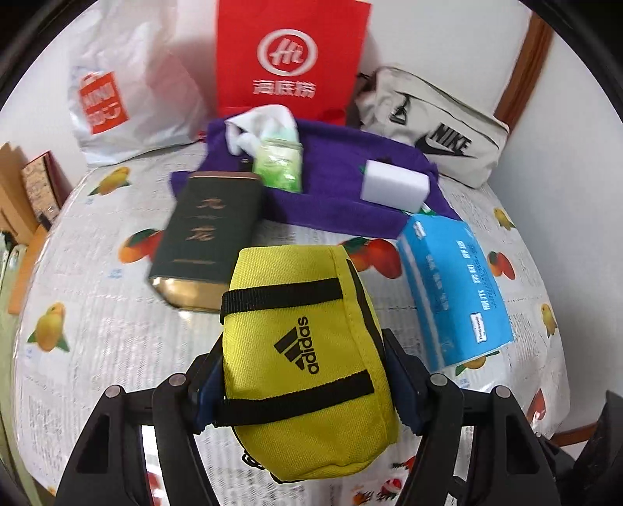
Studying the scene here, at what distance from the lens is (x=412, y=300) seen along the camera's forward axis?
240 millimetres

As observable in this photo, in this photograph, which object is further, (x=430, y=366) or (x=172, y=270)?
(x=430, y=366)

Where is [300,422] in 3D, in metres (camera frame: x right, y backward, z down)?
(-0.003, -0.076, 0.057)

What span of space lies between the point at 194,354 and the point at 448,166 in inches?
20.04

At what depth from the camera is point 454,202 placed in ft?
1.16

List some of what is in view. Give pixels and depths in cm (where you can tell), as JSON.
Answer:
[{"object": "beige Nike bag", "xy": [436, 129], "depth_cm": 33.4}, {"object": "red paper bag", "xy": [288, 58]}, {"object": "dark green tin box", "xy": [206, 241], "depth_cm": 16.4}, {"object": "green tissue pack", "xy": [278, 164], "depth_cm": 25.9}, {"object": "white Miniso bag", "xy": [125, 101]}, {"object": "blue tissue pack", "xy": [456, 288], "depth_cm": 18.5}]

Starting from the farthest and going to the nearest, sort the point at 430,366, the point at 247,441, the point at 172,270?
the point at 430,366 → the point at 172,270 → the point at 247,441

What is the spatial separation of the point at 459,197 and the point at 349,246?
287 mm

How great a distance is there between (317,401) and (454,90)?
53.9 centimetres

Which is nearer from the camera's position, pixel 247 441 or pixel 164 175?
pixel 247 441

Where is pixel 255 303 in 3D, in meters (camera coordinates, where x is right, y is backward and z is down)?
(-0.022, -0.099, 0.014)

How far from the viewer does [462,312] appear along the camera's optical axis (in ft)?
0.57

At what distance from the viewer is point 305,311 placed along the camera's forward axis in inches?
4.01

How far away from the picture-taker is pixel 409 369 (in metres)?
0.08

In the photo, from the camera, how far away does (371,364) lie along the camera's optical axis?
9.0 centimetres

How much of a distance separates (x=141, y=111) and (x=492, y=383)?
1.886ft

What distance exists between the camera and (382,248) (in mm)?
270

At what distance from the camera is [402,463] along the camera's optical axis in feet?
0.48
